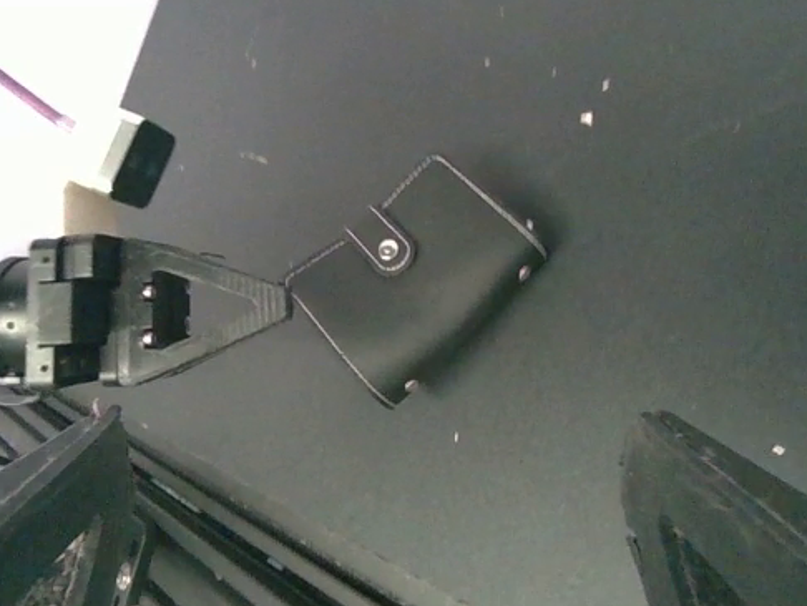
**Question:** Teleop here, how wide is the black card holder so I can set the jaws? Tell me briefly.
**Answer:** Around 99 millimetres across.

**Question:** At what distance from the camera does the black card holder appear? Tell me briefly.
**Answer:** Depth: 300 millimetres.

